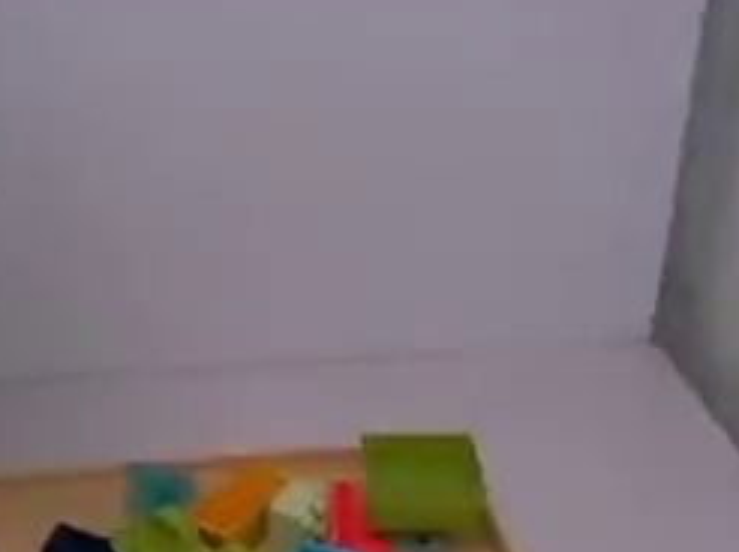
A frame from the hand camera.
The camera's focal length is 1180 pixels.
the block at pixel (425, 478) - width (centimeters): 6.2
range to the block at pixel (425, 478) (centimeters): 63.8
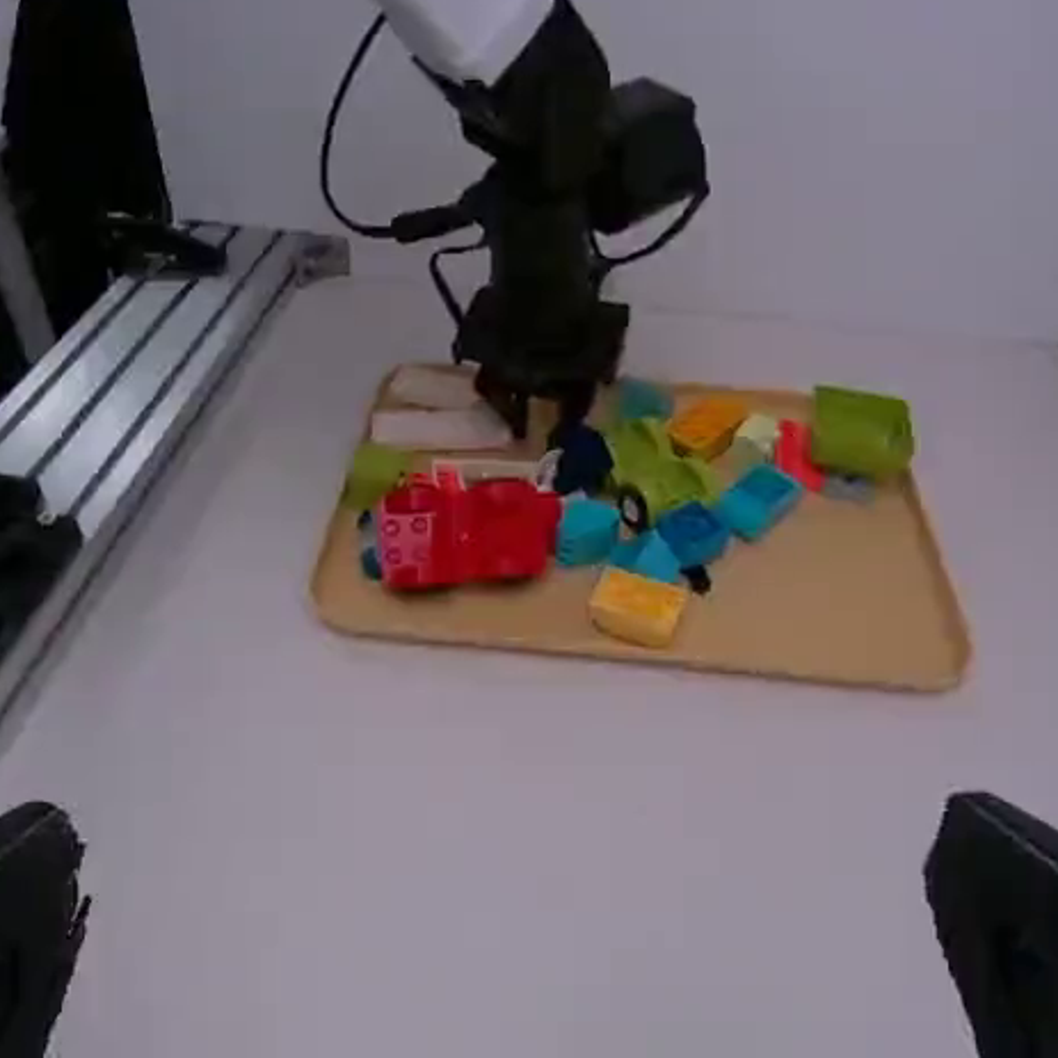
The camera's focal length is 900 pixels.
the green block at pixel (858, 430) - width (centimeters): 6.5
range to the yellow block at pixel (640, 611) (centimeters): 49.6
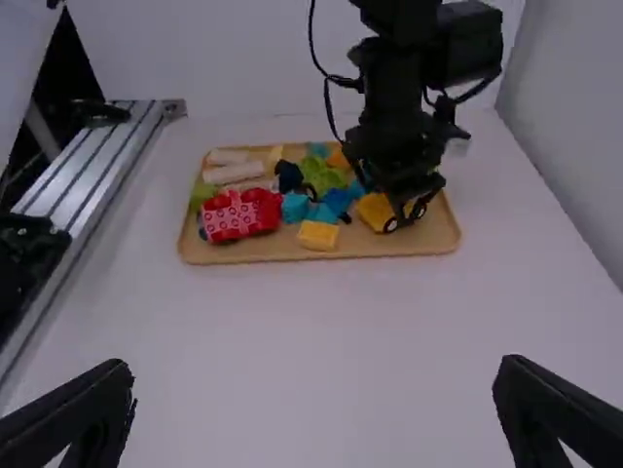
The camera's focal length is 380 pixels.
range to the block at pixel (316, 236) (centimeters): 49.1
